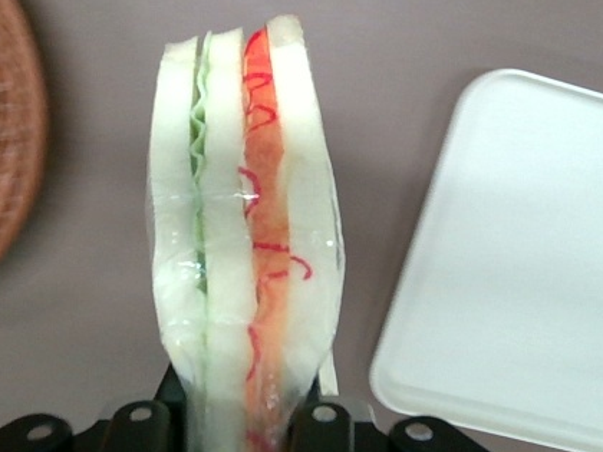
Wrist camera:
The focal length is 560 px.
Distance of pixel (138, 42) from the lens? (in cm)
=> Around 36 cm.
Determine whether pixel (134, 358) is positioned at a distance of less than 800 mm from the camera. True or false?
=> True.
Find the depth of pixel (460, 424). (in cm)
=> Around 45 cm.
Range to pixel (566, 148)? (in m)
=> Around 0.39 m.
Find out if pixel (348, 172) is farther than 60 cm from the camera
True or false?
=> False.
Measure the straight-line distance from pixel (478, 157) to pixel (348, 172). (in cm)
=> Around 9 cm.
